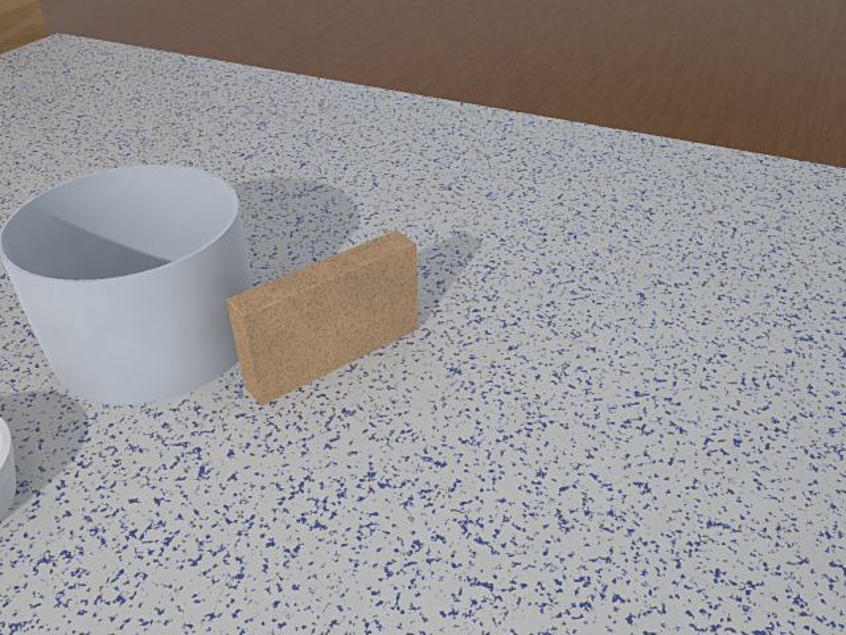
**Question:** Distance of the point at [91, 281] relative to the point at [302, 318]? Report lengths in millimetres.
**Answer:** 104

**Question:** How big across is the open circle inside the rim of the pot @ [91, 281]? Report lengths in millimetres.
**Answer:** 123

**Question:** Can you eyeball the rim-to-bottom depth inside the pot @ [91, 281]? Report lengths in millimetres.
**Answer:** 79

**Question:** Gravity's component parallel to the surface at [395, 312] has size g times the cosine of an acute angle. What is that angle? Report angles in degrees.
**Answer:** 0

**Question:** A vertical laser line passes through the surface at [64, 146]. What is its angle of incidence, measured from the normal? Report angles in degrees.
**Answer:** 0

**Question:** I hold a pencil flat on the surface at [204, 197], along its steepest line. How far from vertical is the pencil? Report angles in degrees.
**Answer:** 0

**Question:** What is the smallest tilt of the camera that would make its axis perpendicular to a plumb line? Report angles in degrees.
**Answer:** 38

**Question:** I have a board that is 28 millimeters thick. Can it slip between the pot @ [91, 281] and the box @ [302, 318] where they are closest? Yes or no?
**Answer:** no

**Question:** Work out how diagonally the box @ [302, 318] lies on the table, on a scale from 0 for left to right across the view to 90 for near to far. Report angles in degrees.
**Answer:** 38

